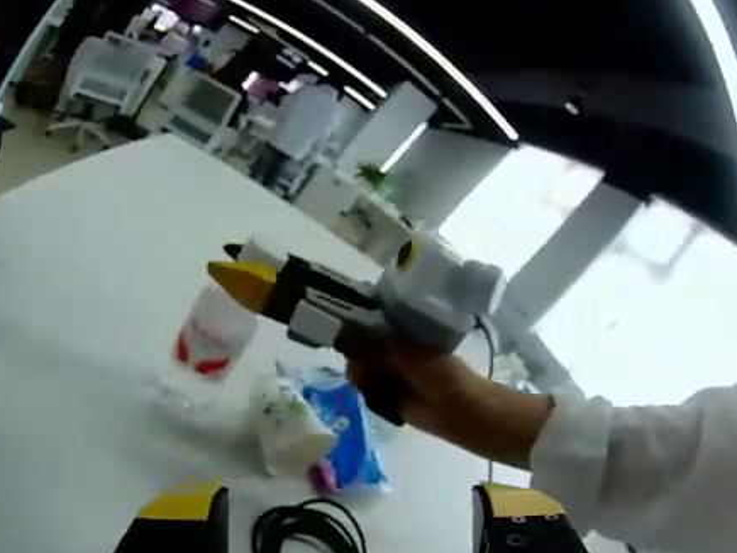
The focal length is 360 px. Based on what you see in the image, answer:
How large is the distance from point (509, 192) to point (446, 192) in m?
1.206

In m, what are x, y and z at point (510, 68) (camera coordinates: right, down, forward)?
(1.564, -2.321, 3.244)

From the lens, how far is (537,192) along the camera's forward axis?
12.231ft

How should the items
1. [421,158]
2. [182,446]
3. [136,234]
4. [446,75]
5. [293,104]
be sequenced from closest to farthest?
[182,446], [136,234], [293,104], [446,75], [421,158]

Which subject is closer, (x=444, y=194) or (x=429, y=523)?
(x=429, y=523)

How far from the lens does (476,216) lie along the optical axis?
14.346 feet

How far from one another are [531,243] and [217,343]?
3681mm

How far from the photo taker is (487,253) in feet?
12.817

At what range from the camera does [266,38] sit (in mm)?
2716

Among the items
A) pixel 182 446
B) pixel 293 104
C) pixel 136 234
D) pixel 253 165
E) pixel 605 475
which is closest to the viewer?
pixel 605 475

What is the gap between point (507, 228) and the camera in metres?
3.843

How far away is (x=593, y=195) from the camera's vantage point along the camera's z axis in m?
3.044

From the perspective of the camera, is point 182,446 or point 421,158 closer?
point 182,446

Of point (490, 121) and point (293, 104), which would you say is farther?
point (490, 121)

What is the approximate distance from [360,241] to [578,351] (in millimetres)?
2991

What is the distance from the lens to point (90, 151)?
1934 millimetres

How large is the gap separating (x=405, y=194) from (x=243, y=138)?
3487 millimetres

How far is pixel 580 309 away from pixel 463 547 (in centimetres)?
277.3

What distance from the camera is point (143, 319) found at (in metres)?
0.336

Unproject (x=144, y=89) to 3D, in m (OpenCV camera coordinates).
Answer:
(-2.011, -1.887, 2.584)

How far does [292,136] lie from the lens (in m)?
2.645

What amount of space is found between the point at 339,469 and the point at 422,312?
0.217m

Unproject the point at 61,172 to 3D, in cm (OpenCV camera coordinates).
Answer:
(-48.9, -20.1, 41.3)
